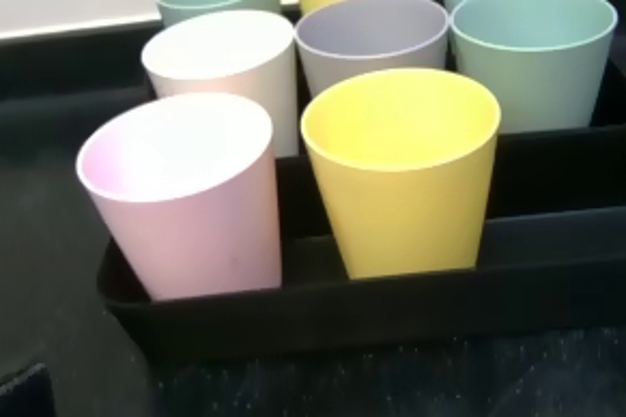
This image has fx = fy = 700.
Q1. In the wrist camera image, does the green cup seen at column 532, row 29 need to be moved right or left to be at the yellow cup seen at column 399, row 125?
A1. Left

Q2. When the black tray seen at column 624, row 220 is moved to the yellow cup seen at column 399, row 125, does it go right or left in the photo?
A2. Left

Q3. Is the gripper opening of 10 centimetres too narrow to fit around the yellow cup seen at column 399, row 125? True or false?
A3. False

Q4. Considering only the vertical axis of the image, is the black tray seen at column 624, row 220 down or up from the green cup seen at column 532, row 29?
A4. Down

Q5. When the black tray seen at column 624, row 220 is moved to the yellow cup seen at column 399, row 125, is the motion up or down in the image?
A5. Up

